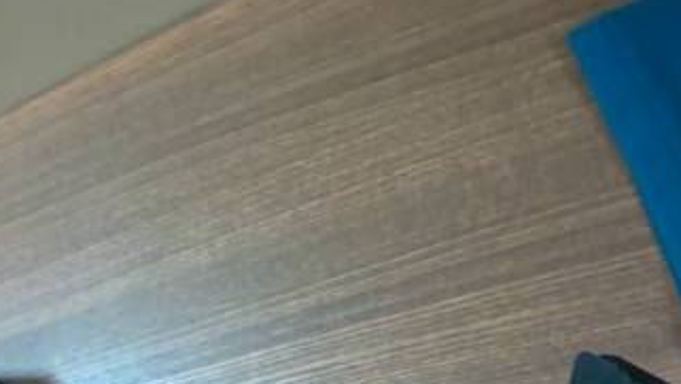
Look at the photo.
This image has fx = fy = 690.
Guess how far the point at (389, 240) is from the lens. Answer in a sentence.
By my estimate, the point at (389, 240) is 0.350 metres from the camera.

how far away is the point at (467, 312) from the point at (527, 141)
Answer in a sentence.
The segment joining the point at (527, 141) and the point at (467, 312) has a length of 0.087 metres.

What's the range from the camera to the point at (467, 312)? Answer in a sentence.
By my estimate, the point at (467, 312) is 0.325 metres from the camera.

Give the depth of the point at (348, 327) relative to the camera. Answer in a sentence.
The estimated depth of the point at (348, 327) from the camera is 0.342 metres.

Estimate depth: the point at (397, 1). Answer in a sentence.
The distance between the camera and the point at (397, 1) comes out to 0.399 metres.

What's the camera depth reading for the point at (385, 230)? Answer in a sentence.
In this image, the depth of the point at (385, 230) is roughly 0.353 metres.

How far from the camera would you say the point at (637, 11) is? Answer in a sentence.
From the lens, the point at (637, 11) is about 0.335 metres away.

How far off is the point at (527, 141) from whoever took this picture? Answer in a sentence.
From where the picture was taken, the point at (527, 141) is about 0.344 metres away.

